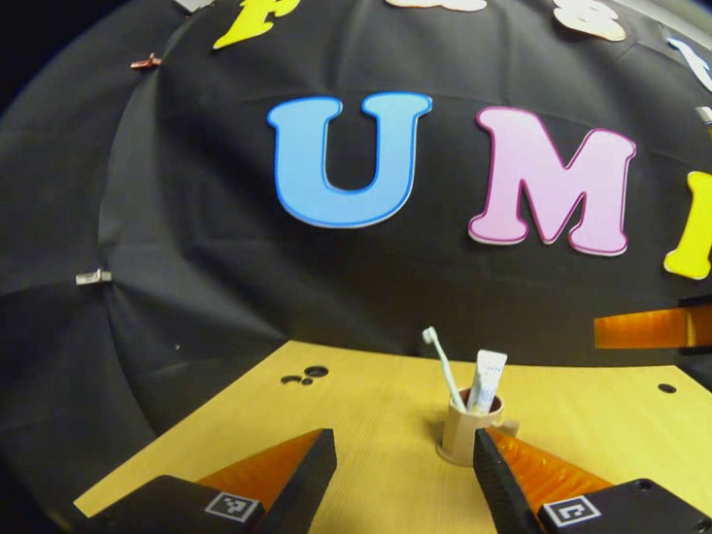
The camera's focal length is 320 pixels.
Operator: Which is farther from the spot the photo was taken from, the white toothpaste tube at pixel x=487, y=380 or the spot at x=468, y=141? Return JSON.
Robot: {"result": "spot at x=468, y=141"}
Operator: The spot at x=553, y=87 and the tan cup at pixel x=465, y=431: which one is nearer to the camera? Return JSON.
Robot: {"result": "tan cup at pixel x=465, y=431"}
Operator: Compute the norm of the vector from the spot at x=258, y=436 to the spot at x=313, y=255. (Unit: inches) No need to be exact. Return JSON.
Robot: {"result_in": 16}
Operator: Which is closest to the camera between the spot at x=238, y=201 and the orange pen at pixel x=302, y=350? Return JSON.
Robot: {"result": null}
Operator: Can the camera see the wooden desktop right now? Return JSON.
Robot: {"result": true}
